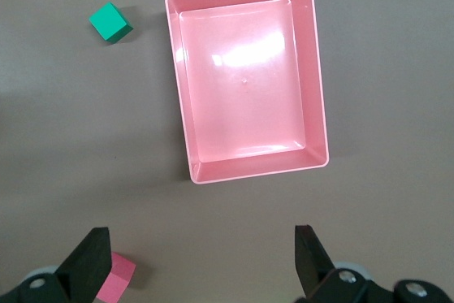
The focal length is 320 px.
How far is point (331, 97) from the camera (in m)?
0.633
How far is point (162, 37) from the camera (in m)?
0.608
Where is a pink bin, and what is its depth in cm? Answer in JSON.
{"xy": [246, 49], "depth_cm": 61.5}
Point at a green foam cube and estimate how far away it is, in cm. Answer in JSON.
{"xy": [109, 21], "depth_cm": 55.2}
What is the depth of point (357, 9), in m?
0.613
